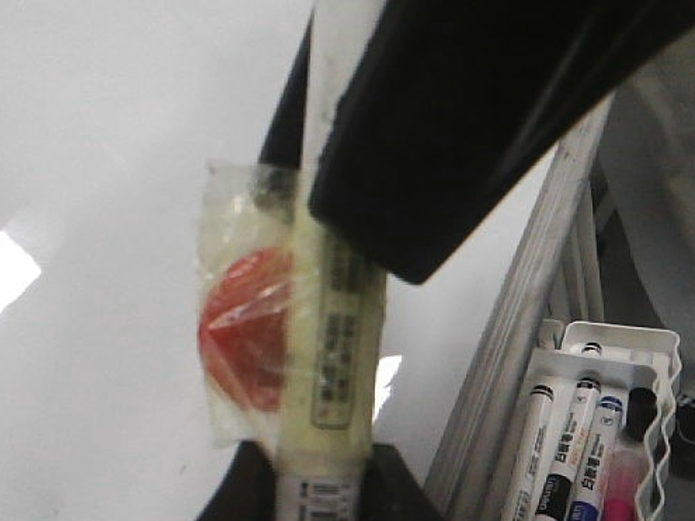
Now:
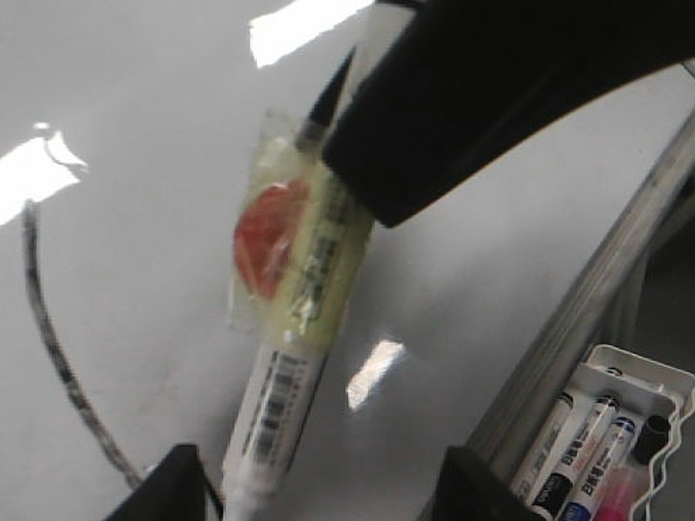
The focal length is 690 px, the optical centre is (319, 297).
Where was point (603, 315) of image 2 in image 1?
[542, 307]
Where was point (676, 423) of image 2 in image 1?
[663, 388]
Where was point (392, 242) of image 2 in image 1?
hidden
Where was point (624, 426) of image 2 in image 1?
[609, 406]
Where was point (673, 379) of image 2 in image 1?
[653, 341]
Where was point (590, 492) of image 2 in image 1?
[591, 486]
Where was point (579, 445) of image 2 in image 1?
[569, 438]
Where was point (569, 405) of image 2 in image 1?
[549, 397]
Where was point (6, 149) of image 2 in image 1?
out of view
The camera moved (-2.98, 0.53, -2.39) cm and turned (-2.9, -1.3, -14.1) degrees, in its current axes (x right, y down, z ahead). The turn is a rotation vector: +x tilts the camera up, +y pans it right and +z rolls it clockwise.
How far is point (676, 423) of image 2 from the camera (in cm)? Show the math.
Match in image 1: (663, 388)
Lens distortion: small
With the camera's turn undone = (663, 388) rotated by (2.9, 1.3, 14.1) degrees = (651, 437)
Disparity in x = 651 − 676 = -25 px
Pixels from centre = 651 − 319 = 332 px
Depth = (focal length × move right − pixels from centre × move ahead) / disparity = (690 × (-2.98) − 332 × (-2.39)) / (-25) = (-2056.2 − (-793.48)) / (-25) = -1262.72 / (-25) = 50.5 cm
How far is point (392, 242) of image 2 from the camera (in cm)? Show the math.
Match in image 1: hidden, so can't triangulate
Estimated depth ≈ 28.5 cm
